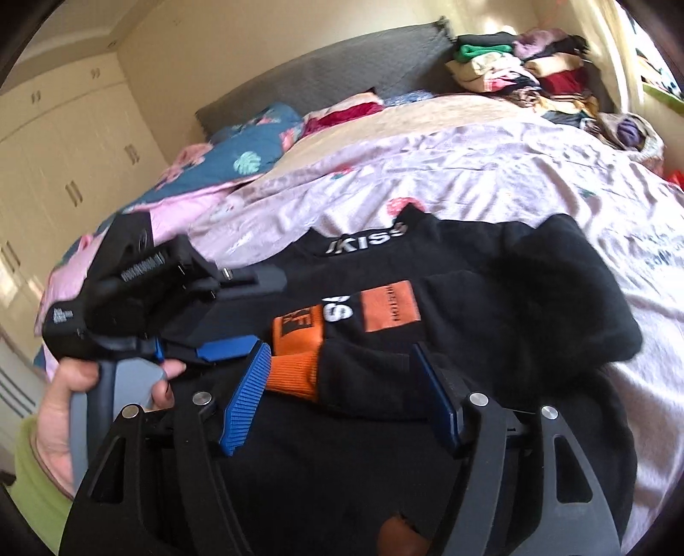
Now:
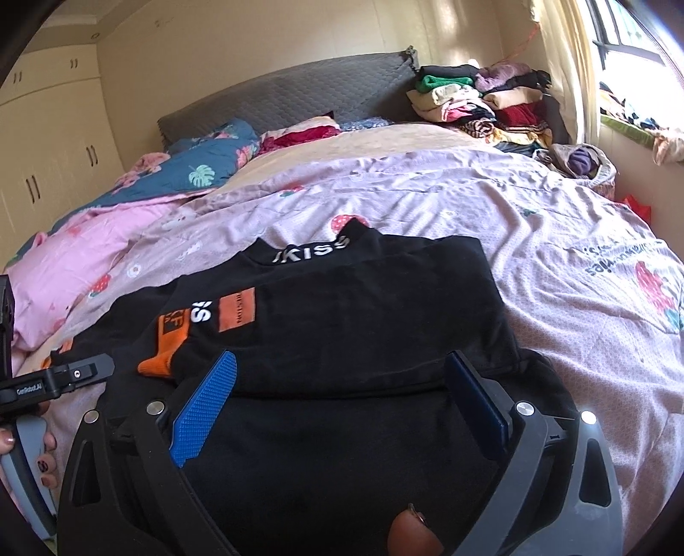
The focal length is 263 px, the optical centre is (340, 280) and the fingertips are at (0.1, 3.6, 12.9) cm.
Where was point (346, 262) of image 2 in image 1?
[404, 252]
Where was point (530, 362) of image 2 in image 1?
[587, 371]
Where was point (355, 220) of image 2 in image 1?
[411, 204]
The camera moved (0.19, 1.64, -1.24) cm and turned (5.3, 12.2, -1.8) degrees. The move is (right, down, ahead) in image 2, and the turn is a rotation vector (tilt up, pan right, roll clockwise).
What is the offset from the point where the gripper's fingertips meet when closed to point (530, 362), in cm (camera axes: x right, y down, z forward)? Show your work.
Same point in image 1: (587, 371)
Lens distortion: too large to triangulate
Depth by eye: about 13.9 cm
Right of the camera: about 13.1 cm
Down from the camera: about 5.6 cm
Offset = (right, down, depth) - fingertips = (13.1, 5.6, 13.9) - (0.1, 3.6, 12.9) = (13.0, 2.0, 1.0) cm
Between the fingers? no
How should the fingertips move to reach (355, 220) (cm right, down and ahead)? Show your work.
Same point in image 1: (411, 204)
Lens distortion: too large to triangulate
Depth by eye: about 31.9 cm
Right of the camera = (x - centre x) * depth / focal length = (355 - 340) * 31.9 / 263 = 1.8 cm
Down from the camera = (y - centre y) * depth / focal length = (220 - 280) * 31.9 / 263 = -7.3 cm
Offset = (right, down, depth) - fingertips = (1.8, -7.3, 31.9) - (0.1, 3.6, 12.9) = (1.7, -10.9, 19.0) cm
Between the fingers? no
